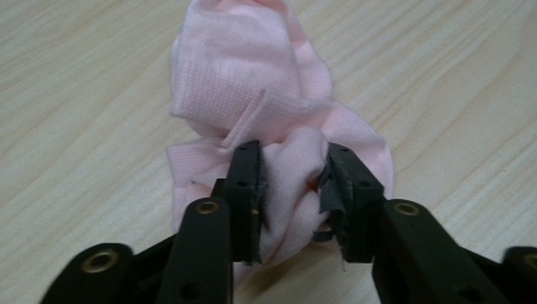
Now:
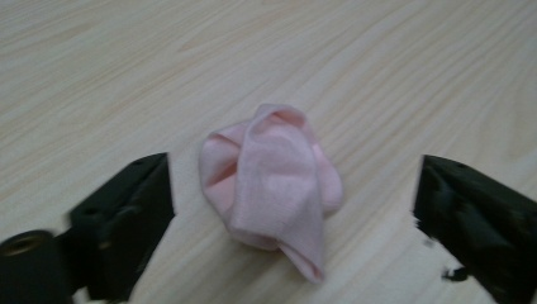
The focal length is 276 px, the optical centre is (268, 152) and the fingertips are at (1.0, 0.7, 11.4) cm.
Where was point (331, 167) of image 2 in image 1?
[320, 63]
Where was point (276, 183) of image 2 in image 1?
[233, 68]
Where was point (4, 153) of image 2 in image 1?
out of view
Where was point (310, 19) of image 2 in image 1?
out of view
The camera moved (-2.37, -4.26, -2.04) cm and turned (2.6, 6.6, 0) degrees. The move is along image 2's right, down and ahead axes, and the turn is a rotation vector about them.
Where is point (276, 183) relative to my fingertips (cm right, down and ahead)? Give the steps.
Same point in image 1: (233, 68)
Lens distortion: small
Corrected for the turn = (233, 68) rotated by (-2.6, -6.6, 0) degrees = (201, 80)
Disparity in y = 80 - 183 = -103 px
Pixels from centre = 80 - 152 = -72 px
Depth = (focal length * move down - pixels from centre * move ahead) / disparity = (276 * (-4.26) - (-72) * (-2.04)) / (-103) = (-1175.76 - 146.88) / (-103) = -1322.64 / (-103) = 12.8 cm
Right of the camera = (x - centre x) * depth / focal length = (276 - 268) * 12.8 / 276 = 0.4 cm
Down from the camera = (y - centre y) * depth / focal length = (183 - 152) * 12.8 / 276 = 1.4 cm
Offset = (right, down, depth) - fingertips = (0.4, 1.4, 12.8) - (1.0, 0.7, 11.4) = (-0.6, 0.7, 1.4) cm
Between the fingers? maybe
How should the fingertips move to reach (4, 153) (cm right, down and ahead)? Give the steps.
Same point in image 1: out of view, so can't triangulate
Depth ~ 15.3 cm
Right of the camera ~ -14.8 cm
Down from the camera ~ 0.1 cm
Offset = (right, down, depth) - fingertips = (-14.8, 0.1, 15.3) - (1.0, 0.7, 11.4) = (-15.8, -0.6, 3.9) cm
Between the fingers? no
